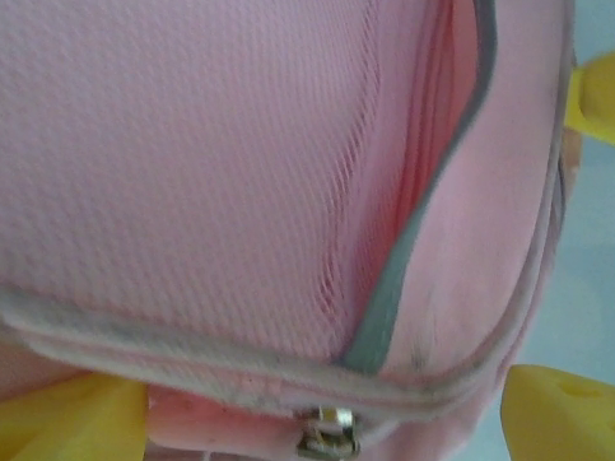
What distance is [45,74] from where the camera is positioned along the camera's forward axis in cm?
7.1

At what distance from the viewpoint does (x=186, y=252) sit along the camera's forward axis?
0.260 ft

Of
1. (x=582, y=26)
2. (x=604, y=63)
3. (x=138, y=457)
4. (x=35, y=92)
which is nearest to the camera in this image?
(x=35, y=92)

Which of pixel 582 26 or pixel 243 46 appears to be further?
pixel 582 26

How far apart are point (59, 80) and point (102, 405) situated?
50mm

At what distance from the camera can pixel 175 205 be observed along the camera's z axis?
0.261 feet

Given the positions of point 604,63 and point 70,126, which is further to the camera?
point 604,63

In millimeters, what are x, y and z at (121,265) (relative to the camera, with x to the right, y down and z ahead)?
(-27, 5, 74)

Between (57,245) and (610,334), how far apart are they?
13.31 inches

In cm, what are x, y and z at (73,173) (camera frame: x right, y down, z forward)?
(-3.4, -0.8, 7.2)

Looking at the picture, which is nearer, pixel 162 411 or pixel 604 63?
pixel 162 411

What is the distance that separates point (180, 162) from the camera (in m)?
0.081

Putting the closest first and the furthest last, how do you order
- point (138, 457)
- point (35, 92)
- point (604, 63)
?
point (35, 92), point (138, 457), point (604, 63)

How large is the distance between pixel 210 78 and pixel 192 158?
0.015 metres

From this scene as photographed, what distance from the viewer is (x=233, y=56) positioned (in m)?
0.088

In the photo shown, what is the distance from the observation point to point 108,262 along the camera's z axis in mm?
73

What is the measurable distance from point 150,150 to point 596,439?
0.075 metres

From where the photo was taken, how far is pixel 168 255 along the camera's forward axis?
0.078 metres

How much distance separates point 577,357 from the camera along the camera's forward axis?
29.3 cm

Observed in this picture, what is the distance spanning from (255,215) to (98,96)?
0.031 meters

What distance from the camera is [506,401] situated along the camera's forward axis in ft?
0.308

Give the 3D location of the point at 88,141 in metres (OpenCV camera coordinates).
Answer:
(-0.032, -0.013, 0.074)
